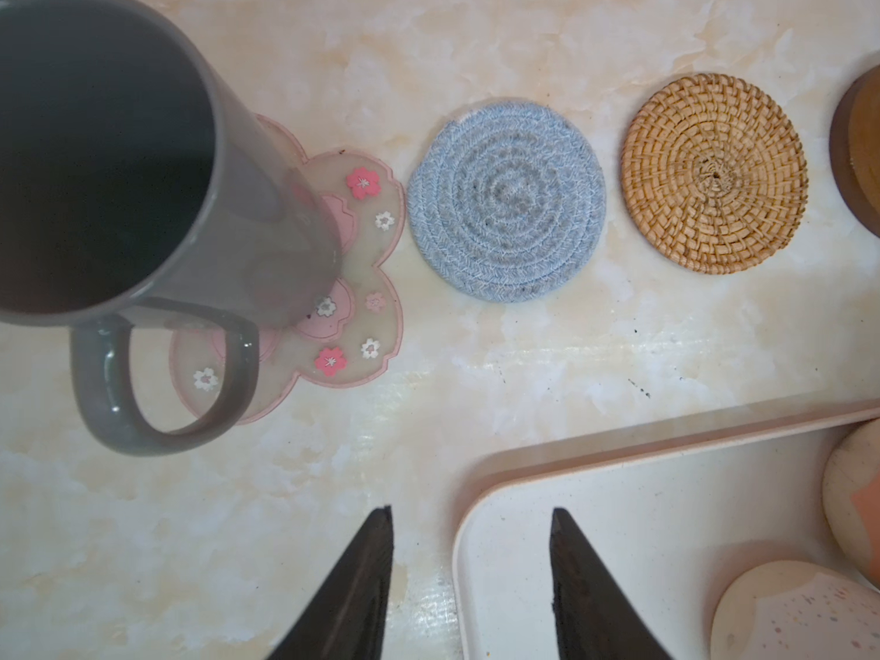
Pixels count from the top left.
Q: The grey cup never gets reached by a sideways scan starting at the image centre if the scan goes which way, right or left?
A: Right.
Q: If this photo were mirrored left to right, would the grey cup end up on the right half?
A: Yes.
